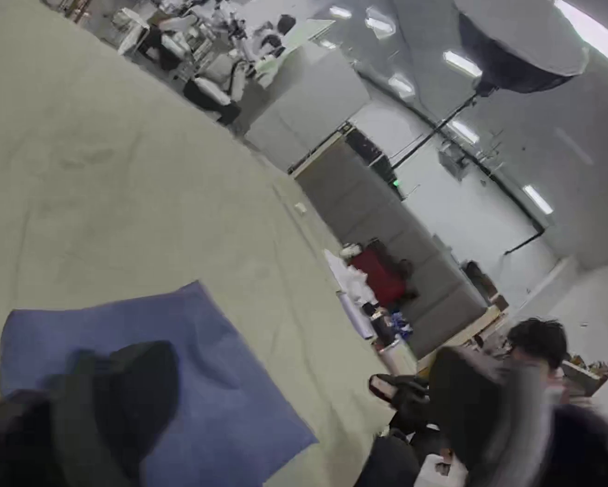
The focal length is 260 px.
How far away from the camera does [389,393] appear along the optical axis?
32.2 centimetres

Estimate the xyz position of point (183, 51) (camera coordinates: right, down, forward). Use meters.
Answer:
(-1.589, -2.487, 2.619)

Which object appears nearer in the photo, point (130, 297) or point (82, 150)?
point (130, 297)

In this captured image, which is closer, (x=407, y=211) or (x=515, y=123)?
(x=407, y=211)

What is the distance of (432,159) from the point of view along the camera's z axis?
6.582 metres

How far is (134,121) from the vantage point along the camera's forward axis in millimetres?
430

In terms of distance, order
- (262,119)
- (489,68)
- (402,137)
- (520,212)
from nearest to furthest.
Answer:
(489,68)
(262,119)
(520,212)
(402,137)

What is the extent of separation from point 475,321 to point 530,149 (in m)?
6.243

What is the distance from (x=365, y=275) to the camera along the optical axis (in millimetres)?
981

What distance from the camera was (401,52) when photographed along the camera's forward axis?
6.341 m

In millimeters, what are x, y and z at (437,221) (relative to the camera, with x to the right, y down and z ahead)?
(3406, -521, 6207)

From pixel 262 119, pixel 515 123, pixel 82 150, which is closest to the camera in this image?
pixel 82 150

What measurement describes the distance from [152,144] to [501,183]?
24.773 feet

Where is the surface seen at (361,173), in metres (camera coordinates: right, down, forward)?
(0.283, -0.345, 1.256)

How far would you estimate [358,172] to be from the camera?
1.262m

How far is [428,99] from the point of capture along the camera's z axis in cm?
668.1

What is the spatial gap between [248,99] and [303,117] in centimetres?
87.2

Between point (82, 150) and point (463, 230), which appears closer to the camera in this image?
point (82, 150)

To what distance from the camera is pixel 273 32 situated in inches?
88.55

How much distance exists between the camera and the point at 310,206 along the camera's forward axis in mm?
1250

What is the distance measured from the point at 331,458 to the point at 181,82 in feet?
12.207

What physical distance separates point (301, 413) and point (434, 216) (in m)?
6.908

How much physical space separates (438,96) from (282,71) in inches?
230.75
